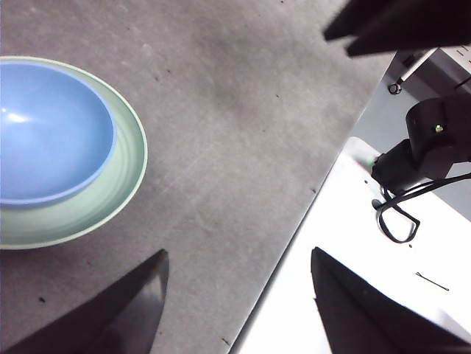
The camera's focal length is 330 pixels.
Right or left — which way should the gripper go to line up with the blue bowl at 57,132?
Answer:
Left.
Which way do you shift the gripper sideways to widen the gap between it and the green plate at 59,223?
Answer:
Right.
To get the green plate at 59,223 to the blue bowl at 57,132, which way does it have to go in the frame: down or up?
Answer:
Up.
